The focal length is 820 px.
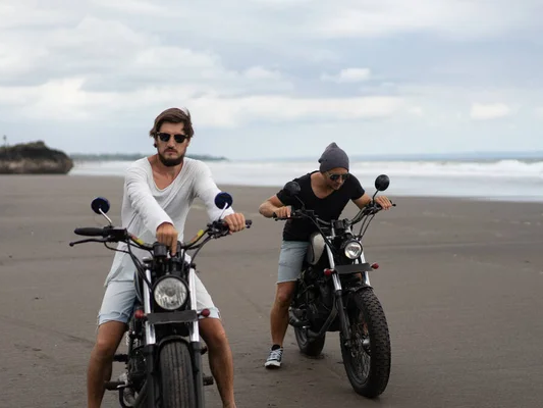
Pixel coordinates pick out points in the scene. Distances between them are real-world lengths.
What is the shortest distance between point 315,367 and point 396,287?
3587mm

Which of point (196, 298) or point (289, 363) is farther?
point (289, 363)

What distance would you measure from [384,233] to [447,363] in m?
9.16

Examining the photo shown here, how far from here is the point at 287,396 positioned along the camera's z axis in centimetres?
565

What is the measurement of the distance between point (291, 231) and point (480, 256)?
6467mm

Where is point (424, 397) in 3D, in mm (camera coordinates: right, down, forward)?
(1033, 1305, 5510)

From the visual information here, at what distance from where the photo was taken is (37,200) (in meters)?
25.0

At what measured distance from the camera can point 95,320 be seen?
7.90 metres

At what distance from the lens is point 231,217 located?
4.39 m

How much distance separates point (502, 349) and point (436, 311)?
1.60 m

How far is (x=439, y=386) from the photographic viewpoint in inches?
227

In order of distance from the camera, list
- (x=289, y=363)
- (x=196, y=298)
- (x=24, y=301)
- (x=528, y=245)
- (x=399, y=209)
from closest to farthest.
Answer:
(x=196, y=298) → (x=289, y=363) → (x=24, y=301) → (x=528, y=245) → (x=399, y=209)

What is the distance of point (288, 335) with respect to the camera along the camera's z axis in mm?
7553

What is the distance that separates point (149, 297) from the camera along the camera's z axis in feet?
13.7

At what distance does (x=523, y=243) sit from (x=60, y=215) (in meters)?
10.9

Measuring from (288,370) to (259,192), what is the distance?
23.6 m

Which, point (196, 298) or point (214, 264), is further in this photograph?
point (214, 264)

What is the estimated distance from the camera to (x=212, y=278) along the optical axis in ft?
34.1

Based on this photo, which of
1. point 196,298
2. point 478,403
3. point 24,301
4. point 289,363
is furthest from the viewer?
point 24,301

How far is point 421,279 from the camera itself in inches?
403

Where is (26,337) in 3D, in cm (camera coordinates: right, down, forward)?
(-216, 117, 725)

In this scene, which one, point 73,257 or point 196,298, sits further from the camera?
point 73,257

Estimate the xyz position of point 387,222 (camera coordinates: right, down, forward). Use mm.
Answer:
(2468, 401, 17329)
